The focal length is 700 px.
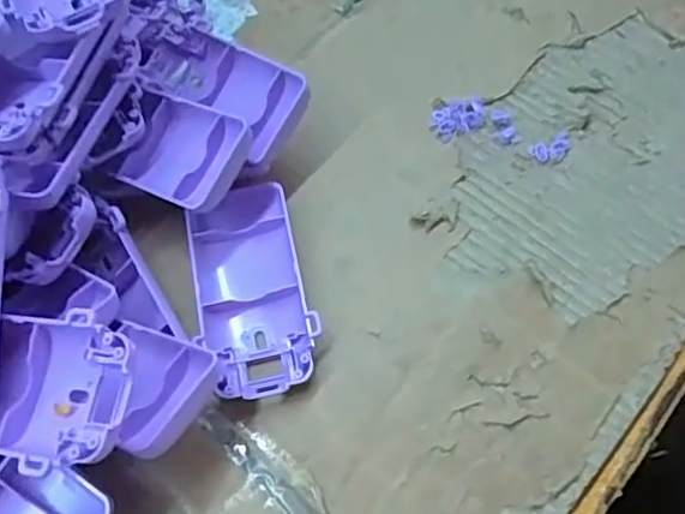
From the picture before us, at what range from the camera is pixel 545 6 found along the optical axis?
37.4 cm

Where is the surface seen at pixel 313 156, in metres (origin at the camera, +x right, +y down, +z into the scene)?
(-0.014, -0.049, 0.342)

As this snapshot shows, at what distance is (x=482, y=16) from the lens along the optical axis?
0.374 metres

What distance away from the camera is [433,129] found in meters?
0.343

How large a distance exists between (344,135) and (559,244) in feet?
0.376

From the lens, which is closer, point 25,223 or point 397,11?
point 25,223

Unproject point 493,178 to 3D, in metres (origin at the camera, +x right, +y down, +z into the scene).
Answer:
(0.071, -0.037, 0.333)

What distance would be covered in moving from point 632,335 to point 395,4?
0.687 feet

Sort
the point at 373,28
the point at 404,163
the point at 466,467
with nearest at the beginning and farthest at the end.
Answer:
the point at 466,467
the point at 404,163
the point at 373,28

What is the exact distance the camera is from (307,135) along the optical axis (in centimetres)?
34.7

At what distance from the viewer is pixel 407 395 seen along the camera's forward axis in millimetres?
291

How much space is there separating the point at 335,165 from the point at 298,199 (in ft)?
0.084

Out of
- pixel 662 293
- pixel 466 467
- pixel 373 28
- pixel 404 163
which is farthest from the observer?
pixel 373 28

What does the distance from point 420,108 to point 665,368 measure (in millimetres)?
163

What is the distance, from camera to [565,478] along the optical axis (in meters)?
0.272

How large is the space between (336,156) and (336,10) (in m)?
0.093

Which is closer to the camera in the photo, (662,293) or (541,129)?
(662,293)

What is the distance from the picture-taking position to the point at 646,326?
0.300 m

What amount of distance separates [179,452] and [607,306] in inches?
7.47

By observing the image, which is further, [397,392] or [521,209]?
[521,209]

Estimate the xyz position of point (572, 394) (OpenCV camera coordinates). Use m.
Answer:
(0.094, 0.056, 0.287)

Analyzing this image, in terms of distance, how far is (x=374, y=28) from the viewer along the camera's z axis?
37.3 cm

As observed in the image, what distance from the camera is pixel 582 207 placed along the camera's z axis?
0.326m
